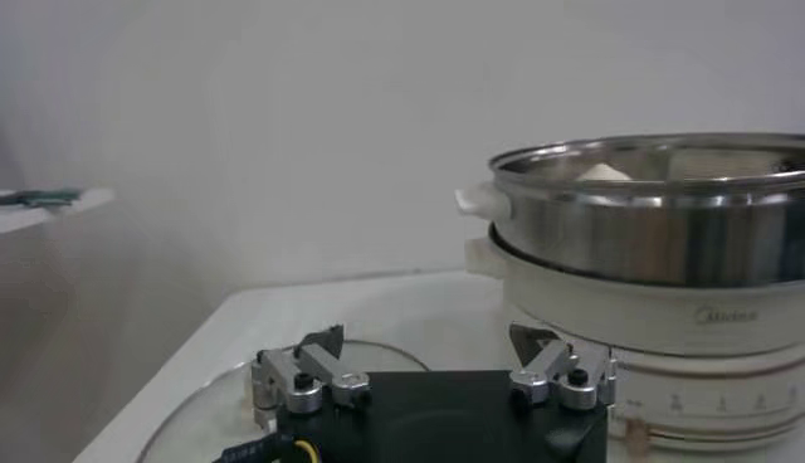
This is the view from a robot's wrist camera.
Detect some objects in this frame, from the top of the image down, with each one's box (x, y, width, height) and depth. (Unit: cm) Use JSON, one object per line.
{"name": "white electric cooker", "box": [457, 133, 348, 319], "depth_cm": 26.9}
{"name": "white food piece", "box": [576, 162, 55, 19], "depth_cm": 45.5}
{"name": "white shelf", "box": [0, 189, 114, 45], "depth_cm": 45.5}
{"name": "dark green object", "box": [0, 189, 82, 19], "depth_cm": 51.4}

